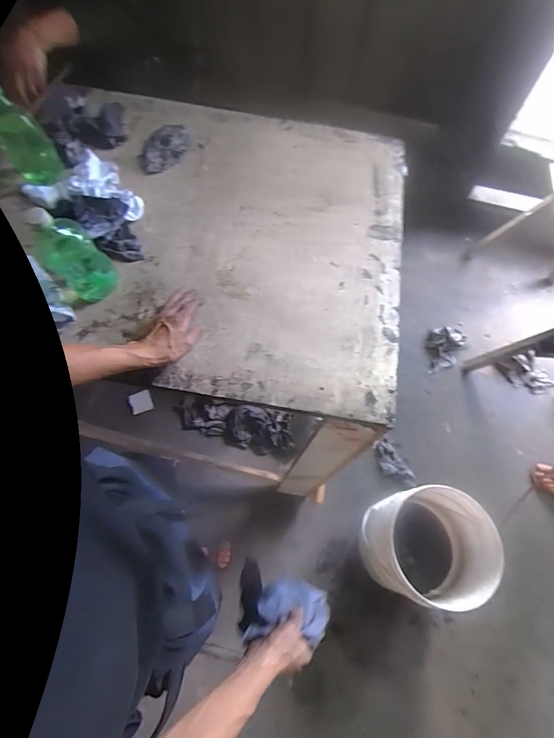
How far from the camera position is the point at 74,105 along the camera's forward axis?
986mm

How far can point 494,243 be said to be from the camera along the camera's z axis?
1922 mm

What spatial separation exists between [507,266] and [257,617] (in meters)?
1.952

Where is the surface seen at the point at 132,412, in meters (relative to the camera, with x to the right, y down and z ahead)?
(-0.549, 0.164, 1.492)

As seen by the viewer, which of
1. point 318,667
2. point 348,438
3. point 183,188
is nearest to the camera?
point 348,438

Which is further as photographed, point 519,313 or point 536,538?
point 519,313

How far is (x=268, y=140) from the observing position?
1.034 metres

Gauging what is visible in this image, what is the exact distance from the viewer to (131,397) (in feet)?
4.902

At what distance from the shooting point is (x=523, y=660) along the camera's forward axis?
1229mm

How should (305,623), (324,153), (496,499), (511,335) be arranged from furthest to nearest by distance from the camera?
1. (511,335)
2. (496,499)
3. (324,153)
4. (305,623)

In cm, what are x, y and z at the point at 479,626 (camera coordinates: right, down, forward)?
(67.5, 85.7, 130.6)

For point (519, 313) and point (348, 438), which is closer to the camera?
point (348, 438)

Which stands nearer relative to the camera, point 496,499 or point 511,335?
point 496,499

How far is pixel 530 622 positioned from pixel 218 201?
1597 millimetres

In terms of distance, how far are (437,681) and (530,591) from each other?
0.521 m

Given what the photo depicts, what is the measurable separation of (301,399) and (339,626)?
38.32 inches

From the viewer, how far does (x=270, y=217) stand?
2.938ft

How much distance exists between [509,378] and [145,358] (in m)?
1.598

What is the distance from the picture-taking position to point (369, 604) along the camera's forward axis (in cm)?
129.0

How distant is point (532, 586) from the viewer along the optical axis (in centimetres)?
146.1

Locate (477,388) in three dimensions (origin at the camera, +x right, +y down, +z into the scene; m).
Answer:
(0.855, 0.083, 1.671)

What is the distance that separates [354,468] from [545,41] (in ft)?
5.590

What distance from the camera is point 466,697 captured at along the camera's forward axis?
46.62 inches
